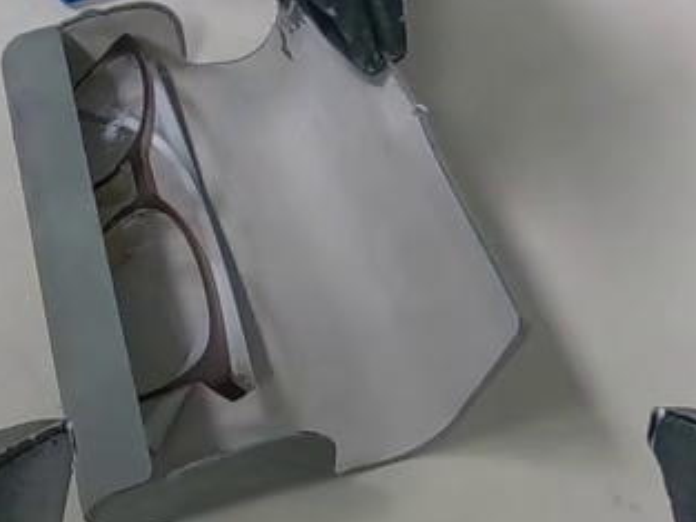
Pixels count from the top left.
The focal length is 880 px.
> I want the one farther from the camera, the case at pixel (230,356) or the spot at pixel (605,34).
The spot at pixel (605,34) is further away.
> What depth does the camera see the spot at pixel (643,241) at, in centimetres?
Around 24 centimetres.
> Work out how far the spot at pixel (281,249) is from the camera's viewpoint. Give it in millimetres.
About 224 millimetres from the camera.
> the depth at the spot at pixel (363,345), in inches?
Estimated at 8 inches.
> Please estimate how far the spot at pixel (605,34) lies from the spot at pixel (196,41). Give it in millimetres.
I get 126 millimetres.
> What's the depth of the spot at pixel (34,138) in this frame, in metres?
The depth is 0.23 metres.
